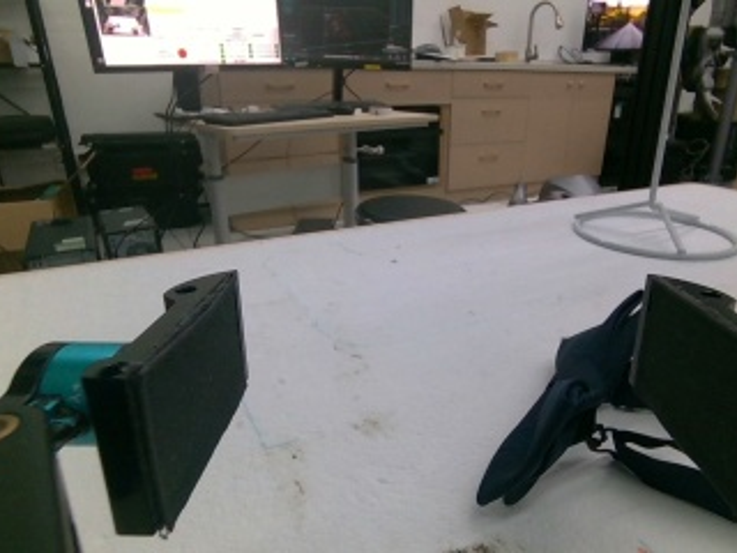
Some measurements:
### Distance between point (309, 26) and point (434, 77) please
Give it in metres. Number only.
1.18

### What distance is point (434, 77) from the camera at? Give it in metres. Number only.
2.83

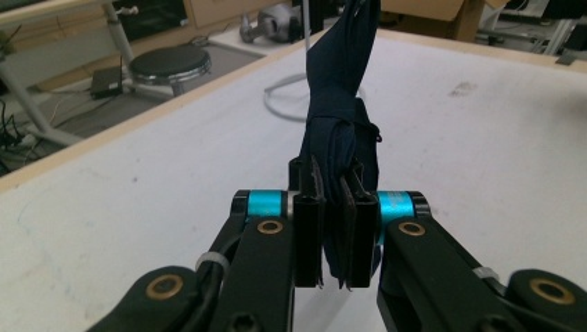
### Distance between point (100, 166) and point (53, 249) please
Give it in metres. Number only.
0.11

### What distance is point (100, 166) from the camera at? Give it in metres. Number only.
0.32

